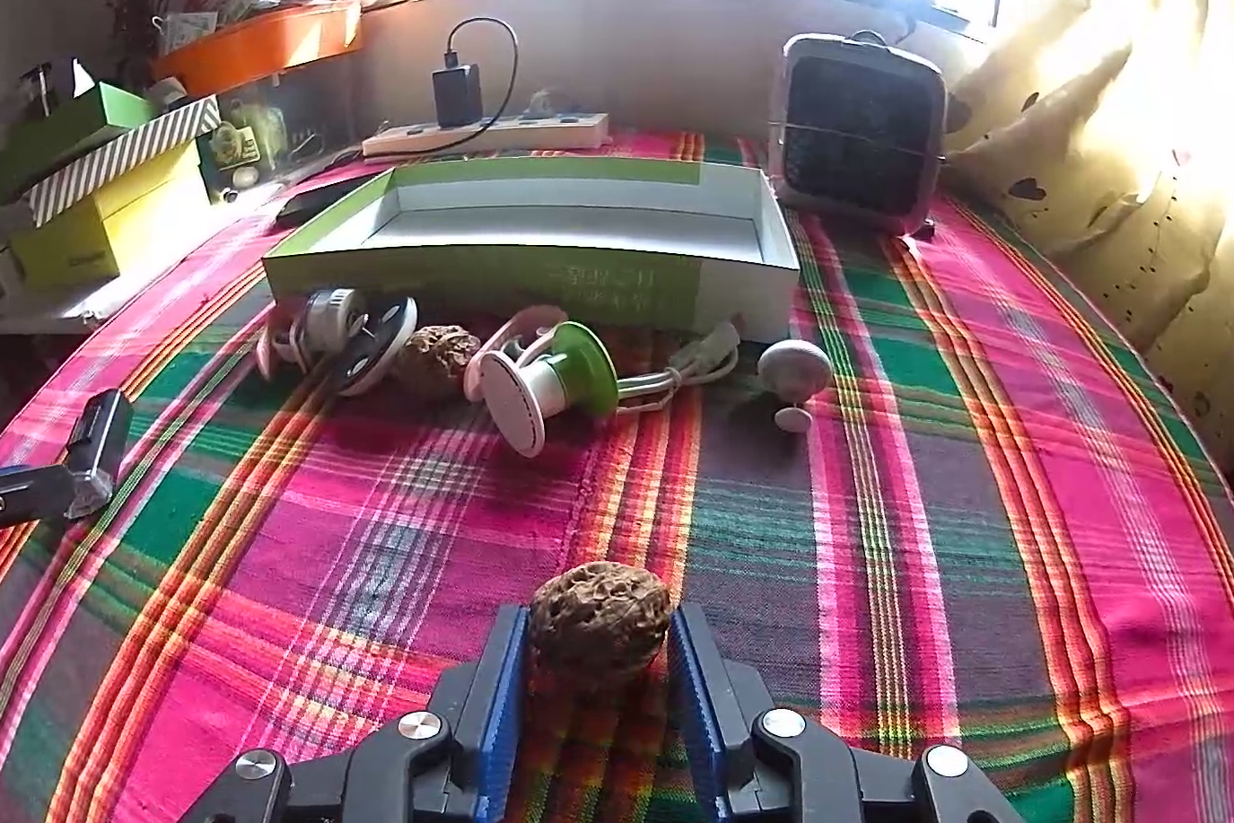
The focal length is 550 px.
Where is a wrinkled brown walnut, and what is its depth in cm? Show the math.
Position in the image: (600, 629)
Edges: (542, 585), (655, 658)
Apparent span = sqrt((655 - 542)^2 + (658 - 585)^2) = 135 px
Physical span ≈ 2.7 cm
Distance = focal length * physical span / apparent span = 550 * 2.7 / 135 = 11.0 cm
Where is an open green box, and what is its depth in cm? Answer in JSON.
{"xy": [509, 275], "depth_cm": 20.6}
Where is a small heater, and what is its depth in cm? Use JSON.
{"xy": [859, 131], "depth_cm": 26.7}
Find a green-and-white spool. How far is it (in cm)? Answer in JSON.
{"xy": [549, 387], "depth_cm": 15.9}
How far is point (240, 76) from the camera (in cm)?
39.9
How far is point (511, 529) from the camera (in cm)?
15.2
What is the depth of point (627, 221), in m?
0.30
